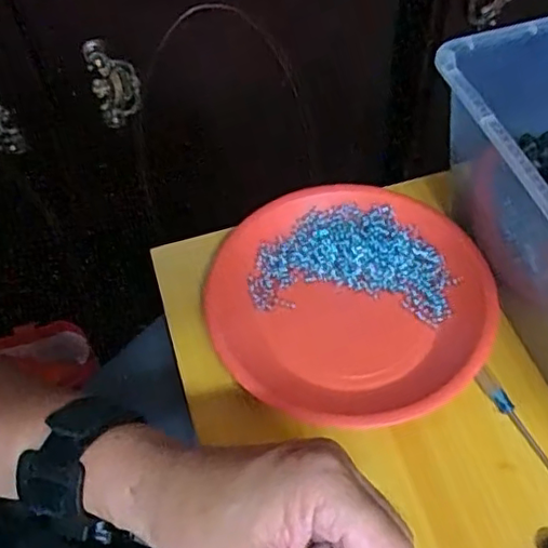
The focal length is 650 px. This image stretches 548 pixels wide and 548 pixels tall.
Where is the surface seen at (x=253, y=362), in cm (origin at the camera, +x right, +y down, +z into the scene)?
(-1.4, 6.2, 45.0)

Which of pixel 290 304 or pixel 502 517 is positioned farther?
pixel 290 304

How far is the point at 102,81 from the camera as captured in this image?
1.901 feet

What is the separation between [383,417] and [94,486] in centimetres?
18.1

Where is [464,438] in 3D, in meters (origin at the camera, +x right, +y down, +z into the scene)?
(0.119, 0.103, 0.402)

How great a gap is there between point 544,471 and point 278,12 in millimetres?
453

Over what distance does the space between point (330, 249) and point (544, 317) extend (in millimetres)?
158

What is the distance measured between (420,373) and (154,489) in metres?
0.212

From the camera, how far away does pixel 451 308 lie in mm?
460

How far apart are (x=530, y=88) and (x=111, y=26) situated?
1.119 ft

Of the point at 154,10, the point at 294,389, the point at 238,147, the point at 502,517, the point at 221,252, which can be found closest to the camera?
the point at 502,517

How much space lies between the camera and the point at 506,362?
0.449 m

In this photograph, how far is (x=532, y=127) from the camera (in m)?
0.483

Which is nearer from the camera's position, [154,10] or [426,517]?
[426,517]

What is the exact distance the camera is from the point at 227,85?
2.132 ft

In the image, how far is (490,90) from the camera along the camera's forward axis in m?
0.446

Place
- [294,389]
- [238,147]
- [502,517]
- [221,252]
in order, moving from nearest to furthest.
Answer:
1. [502,517]
2. [294,389]
3. [221,252]
4. [238,147]

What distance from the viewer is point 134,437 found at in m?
0.306

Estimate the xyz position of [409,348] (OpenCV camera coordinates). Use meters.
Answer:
(0.095, 0.052, 0.450)

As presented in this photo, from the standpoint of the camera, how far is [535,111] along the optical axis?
0.476 metres

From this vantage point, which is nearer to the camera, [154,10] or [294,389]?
[294,389]

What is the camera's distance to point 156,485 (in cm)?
28.8

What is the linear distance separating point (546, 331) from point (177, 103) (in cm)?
39.3
